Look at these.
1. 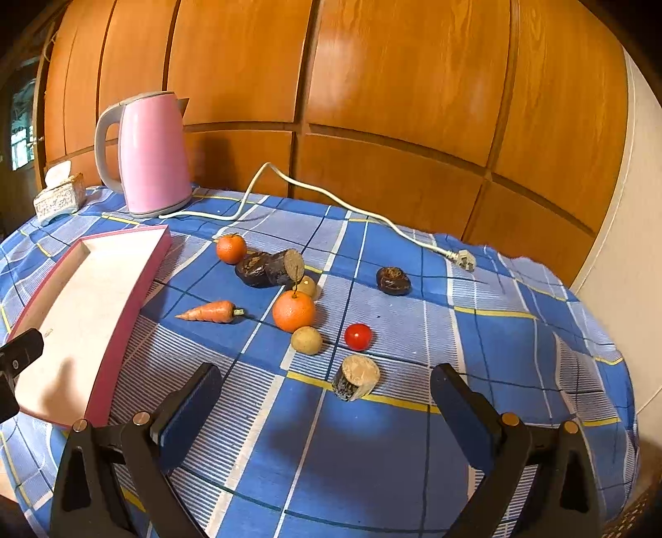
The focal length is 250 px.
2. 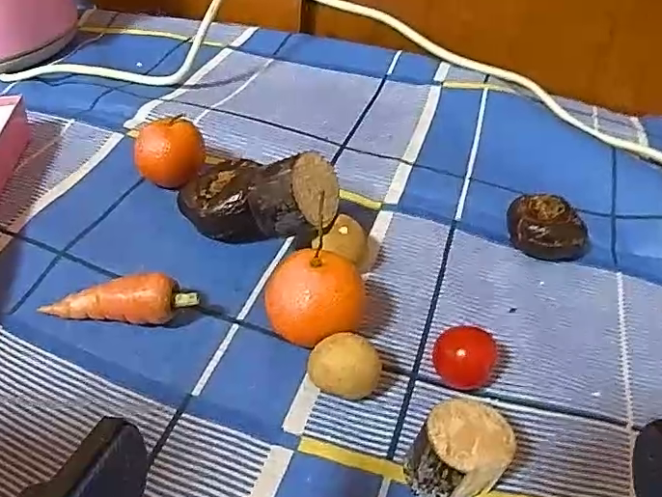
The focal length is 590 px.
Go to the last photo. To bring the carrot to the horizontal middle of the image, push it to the right.
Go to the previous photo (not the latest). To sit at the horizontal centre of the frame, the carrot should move right.
